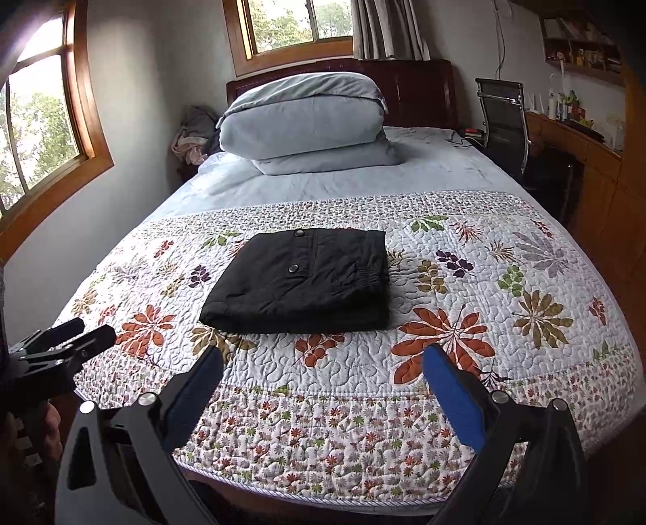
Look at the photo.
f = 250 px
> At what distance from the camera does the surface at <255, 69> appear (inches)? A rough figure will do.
~57in.
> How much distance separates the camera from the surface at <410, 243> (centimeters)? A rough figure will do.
~54cm.
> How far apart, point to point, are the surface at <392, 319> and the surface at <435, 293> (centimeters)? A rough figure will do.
~10cm.
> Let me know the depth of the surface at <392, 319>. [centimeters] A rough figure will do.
~40cm.
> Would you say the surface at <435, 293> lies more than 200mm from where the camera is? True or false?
True.
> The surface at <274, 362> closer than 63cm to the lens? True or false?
True.
